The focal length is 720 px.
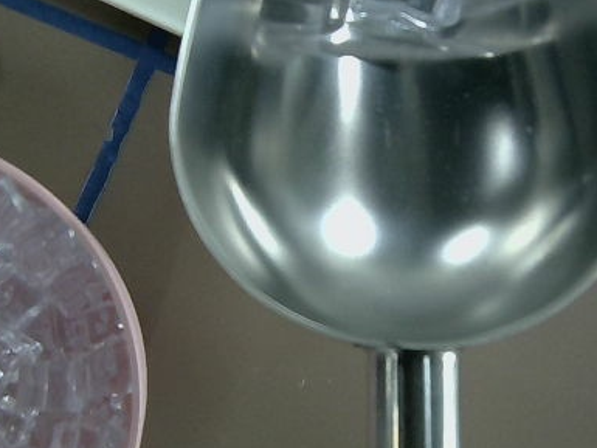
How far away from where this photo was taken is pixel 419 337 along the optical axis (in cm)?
12.9

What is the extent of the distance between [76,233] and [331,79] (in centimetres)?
14.6

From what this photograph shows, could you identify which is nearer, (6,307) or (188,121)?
(188,121)

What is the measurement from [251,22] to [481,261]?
0.074 meters

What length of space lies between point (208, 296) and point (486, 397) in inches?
5.92

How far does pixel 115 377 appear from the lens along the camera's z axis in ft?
1.027

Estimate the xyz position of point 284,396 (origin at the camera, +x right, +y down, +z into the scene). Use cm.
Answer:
(-0.7, 8.7, 36.2)

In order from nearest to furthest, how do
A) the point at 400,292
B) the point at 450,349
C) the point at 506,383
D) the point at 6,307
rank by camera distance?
1. the point at 450,349
2. the point at 400,292
3. the point at 6,307
4. the point at 506,383

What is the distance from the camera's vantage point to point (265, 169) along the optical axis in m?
0.151

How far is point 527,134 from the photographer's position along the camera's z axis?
0.152 m

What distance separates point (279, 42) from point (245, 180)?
3.6 centimetres

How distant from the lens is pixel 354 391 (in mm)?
361

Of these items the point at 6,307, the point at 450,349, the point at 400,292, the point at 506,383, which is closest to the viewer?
the point at 450,349

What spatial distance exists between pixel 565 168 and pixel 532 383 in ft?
0.786

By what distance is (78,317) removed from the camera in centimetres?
31.8

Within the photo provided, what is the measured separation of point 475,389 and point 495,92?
23.7 cm

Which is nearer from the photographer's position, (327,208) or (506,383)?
(327,208)

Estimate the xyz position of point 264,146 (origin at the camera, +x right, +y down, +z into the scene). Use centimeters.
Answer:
(-0.7, -1.6, 15.3)

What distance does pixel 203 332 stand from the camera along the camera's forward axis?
0.365m

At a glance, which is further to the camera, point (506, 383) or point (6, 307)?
point (506, 383)

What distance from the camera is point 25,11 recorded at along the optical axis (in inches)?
14.83

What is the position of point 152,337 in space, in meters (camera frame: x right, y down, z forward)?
(-0.073, 0.057, 0.366)

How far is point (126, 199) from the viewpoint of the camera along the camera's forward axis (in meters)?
0.370
